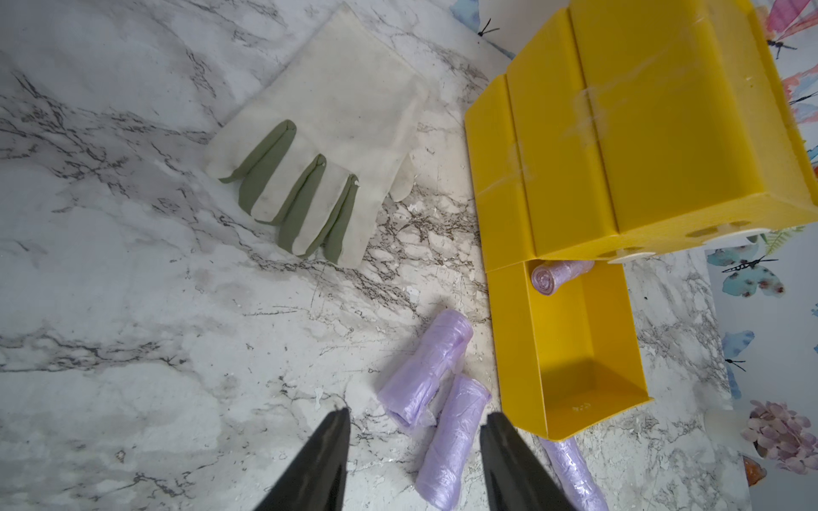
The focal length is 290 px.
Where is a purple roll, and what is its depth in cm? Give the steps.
Position in the image: (447, 455)
Endpoints: (433, 436), (470, 448)
Apparent span = sqrt((470 - 433)^2 + (448 - 436)^2) = 39 px
Physical span: about 3.4 cm
Distance = focal length * physical span / apparent span = 290 * 3.4 / 39 = 25.3 cm
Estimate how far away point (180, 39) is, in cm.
24.5
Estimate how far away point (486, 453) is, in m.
0.078
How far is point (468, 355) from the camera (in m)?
0.313
